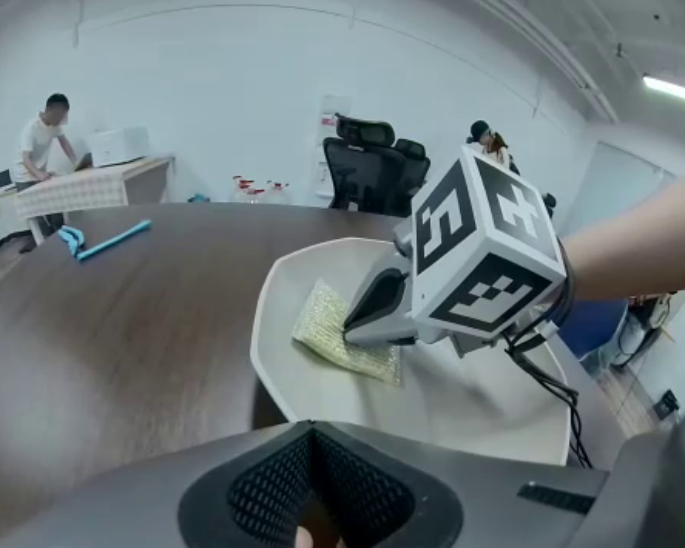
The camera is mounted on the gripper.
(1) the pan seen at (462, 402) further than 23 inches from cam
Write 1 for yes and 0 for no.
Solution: 0
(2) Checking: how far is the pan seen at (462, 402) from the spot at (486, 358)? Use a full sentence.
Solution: In the real scene, the pan seen at (462, 402) and the spot at (486, 358) are separated by 3.1 inches, point to point.
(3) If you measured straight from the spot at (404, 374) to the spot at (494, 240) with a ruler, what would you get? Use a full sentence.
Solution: From the spot at (404, 374) to the spot at (494, 240) it is 8.2 inches.
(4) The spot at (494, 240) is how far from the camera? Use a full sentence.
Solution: The distance from the camera to the spot at (494, 240) is 3.6 inches.
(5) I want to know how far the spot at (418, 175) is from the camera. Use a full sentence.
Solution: The depth at the spot at (418, 175) is 101.1 inches.
